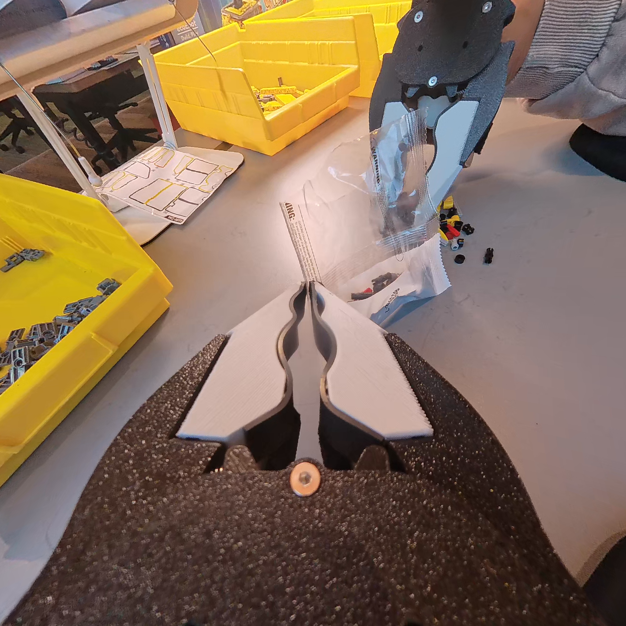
The camera sees the spot at 428,107 at a depth of 218 mm.
The spot at 63,279 is at a depth of 292 mm.
From the viewpoint of this photo, the spot at 224,601 is 38 mm away.
The spot at 428,107 and the spot at 588,77 are 137 mm apart.
